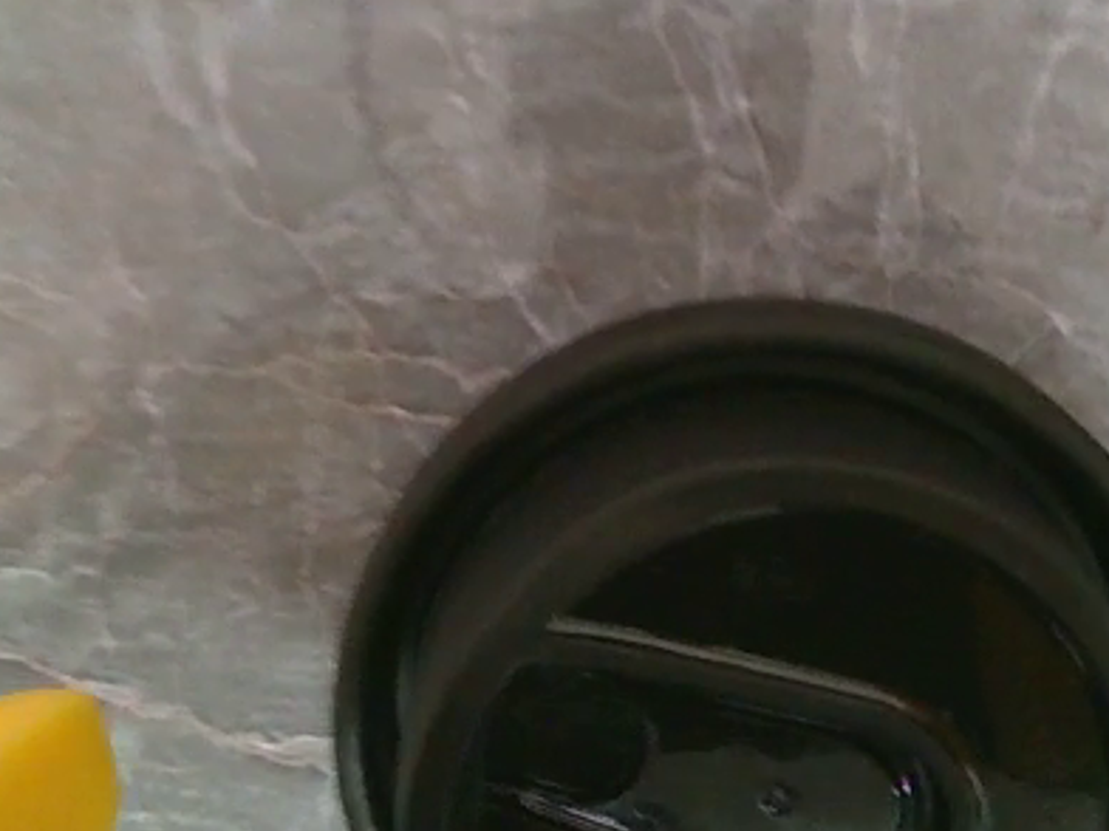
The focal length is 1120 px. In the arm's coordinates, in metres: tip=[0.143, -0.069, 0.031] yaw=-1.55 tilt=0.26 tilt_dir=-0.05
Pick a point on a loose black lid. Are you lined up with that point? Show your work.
Loose black lid: at (776, 676)
Going straight down, the gripper lands at: (636, 705)
Gap right in the image ≈ 0.013 m
Gap up in the image ≈ 0.003 m
Image right, in the arm's axes = (cos(yaw), sin(yaw)) = (cos(-1.55), sin(-1.55)) = (0.021, -1.000)
Image up, in the arm's axes = (-sin(yaw), cos(yaw)) = (1.000, 0.021)
Move = gap right × image right + gap up × image up = 0.013 × (0.021, -1.000) + 0.003 × (1.000, 0.021) = (0.003, -0.013) m
Target = tip + move = (0.143, -0.069) + (0.003, -0.013) = (0.146, -0.082) m
Length of the move = √(0.003² + (-0.013)²) = 0.013 m
Lined up (within 0.02 m)? 0.013 < 0.02, so yes
